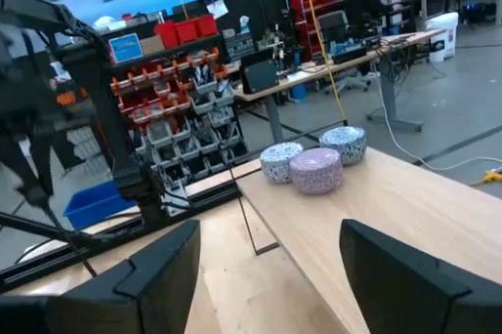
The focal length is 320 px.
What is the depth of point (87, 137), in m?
2.867
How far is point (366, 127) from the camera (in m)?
3.291
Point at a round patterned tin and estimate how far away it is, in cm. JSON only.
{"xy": [278, 154], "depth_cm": 43.1}
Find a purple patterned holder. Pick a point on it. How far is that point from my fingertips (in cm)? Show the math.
Where the fingertips would meet: at (270, 231), depth ≈ 10.9 cm
Purple patterned holder: at (315, 165), depth ≈ 37.0 cm
Ahead = object depth - fingertip depth = 37.0 - 10.9 = 26.1 cm
Right of the fingertips ≈ 7.9 cm
Down from the fingertips ≈ -3.3 cm
Straight-line distance = sqrt(ahead^2 + right^2 + down^2) = sqrt(26.1^2 + 7.9^2 + (-3.3)^2) = 27.5 cm
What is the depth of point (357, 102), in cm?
412.8
